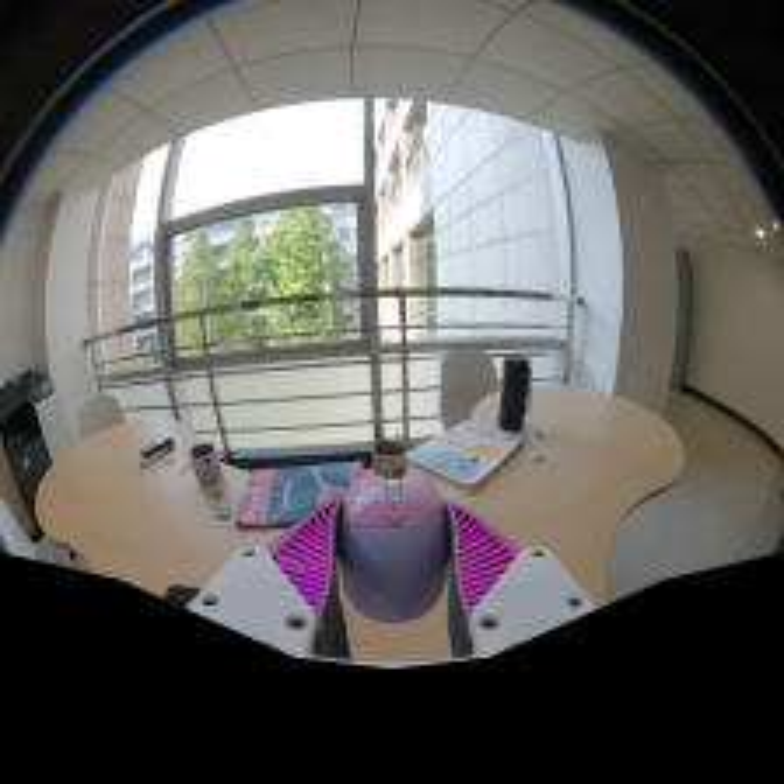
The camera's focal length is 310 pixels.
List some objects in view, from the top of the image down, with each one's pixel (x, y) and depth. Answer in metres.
white chair: [467, 376], 1.597 m
black cylindrical bottle: [512, 414], 0.837 m
white book: [467, 453], 0.735 m
patterned cup: [390, 463], 0.612 m
patterned cup: [204, 467], 0.592 m
blue magazine: [292, 495], 0.596 m

